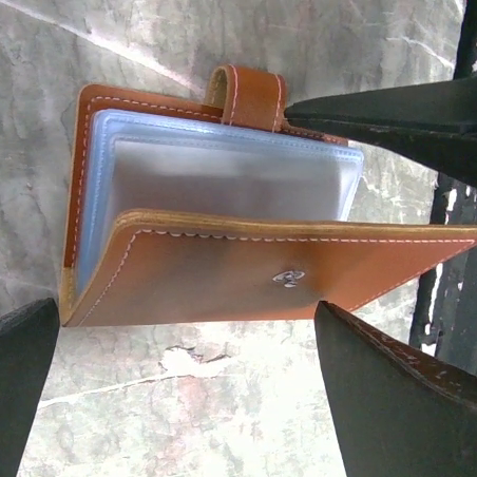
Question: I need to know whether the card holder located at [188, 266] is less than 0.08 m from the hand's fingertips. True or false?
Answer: true

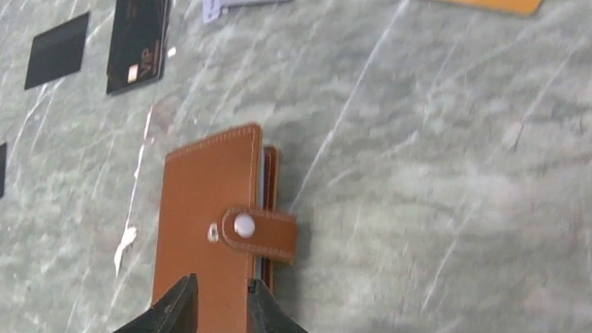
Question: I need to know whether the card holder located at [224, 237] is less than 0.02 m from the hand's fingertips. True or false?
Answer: false

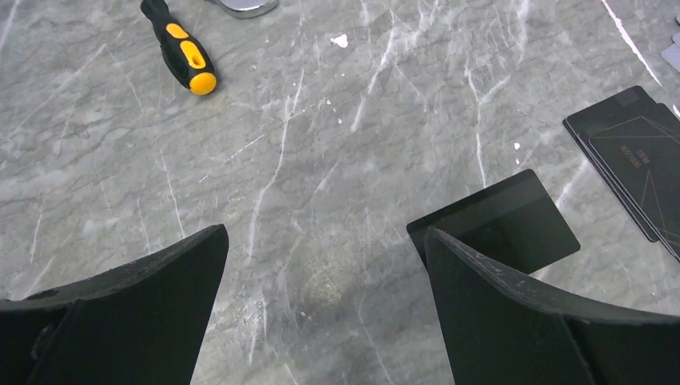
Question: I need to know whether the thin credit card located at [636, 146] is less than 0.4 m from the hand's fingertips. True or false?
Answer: true

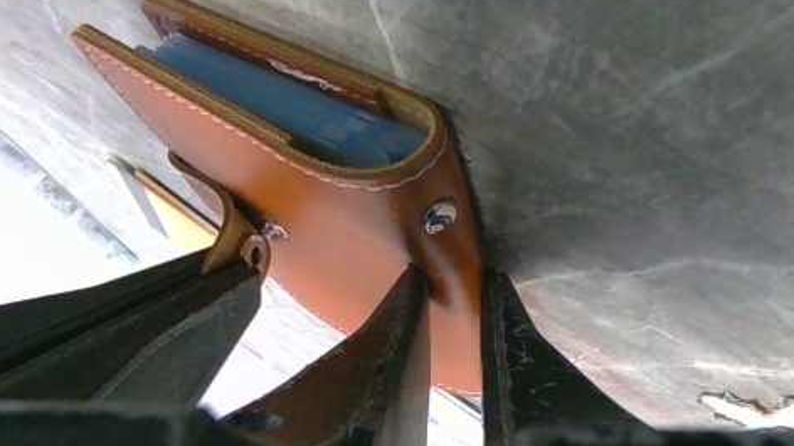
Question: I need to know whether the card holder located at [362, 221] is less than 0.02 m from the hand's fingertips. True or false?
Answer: false

